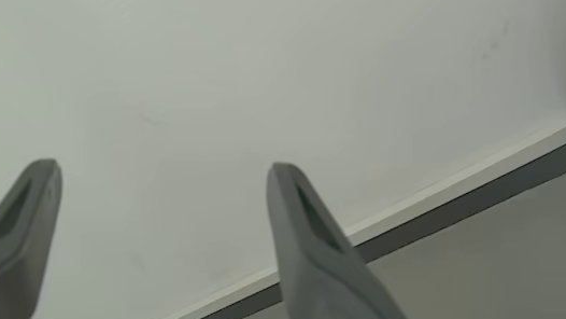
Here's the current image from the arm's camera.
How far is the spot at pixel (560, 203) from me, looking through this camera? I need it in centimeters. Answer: 69.9 cm or so.
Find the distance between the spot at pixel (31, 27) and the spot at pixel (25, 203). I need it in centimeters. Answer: roughly 56.1 cm
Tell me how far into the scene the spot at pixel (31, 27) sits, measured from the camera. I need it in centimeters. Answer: Roughly 56.8 cm.
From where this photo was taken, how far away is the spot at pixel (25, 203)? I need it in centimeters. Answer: Estimated at 9.0 cm.
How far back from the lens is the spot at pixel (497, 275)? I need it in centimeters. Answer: The spot at pixel (497, 275) sits about 68.5 cm away.
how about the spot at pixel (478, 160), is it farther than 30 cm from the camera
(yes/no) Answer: yes
